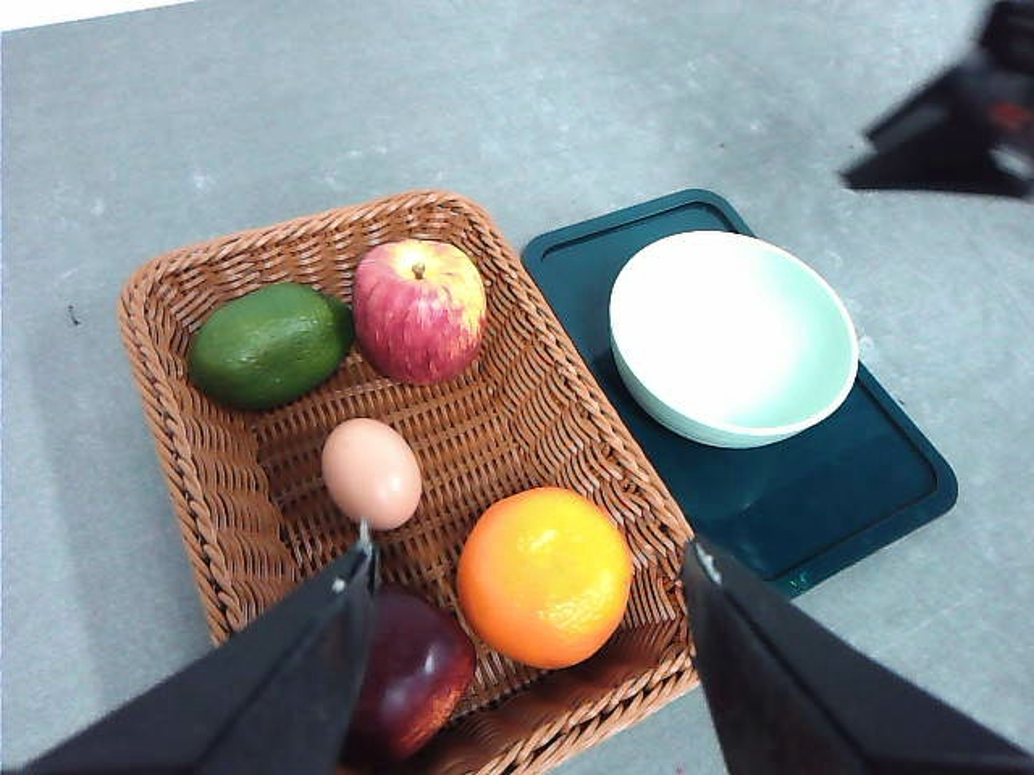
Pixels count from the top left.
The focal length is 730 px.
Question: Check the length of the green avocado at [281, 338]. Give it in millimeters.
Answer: 84 mm

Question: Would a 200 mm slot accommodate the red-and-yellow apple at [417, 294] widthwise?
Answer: Yes

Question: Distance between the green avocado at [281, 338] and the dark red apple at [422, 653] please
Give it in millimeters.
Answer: 170 mm

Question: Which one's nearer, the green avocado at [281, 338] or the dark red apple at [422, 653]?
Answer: The dark red apple

